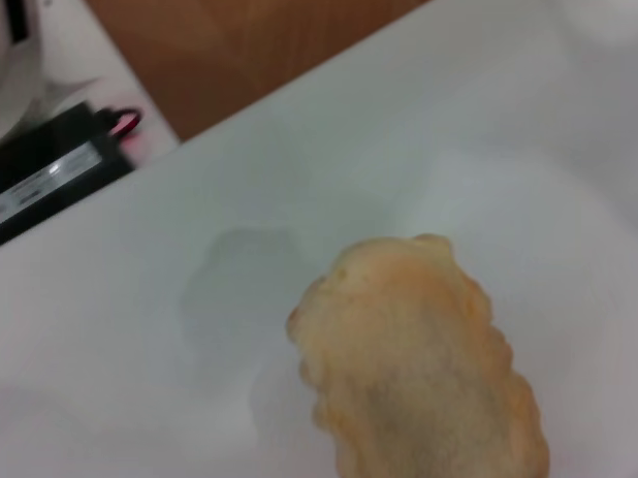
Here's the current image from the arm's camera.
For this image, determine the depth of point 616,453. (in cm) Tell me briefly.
Roughly 29.0 centimetres.

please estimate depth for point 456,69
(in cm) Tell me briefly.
It's 30.4 centimetres away.

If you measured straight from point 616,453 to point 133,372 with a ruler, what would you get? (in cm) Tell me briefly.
Around 21.9 centimetres, point to point.

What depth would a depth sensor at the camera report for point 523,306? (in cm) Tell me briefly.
Close to 29.0 centimetres.

